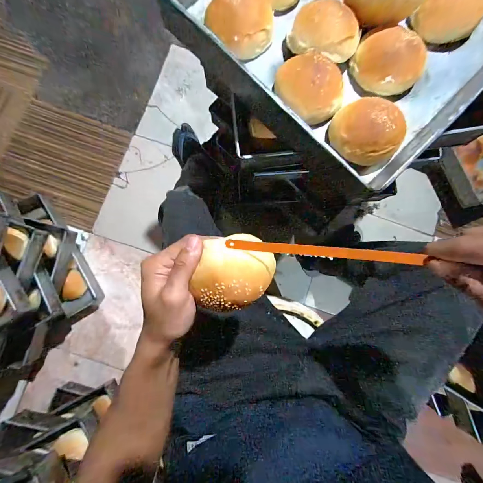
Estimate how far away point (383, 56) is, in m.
0.336
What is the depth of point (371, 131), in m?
0.321
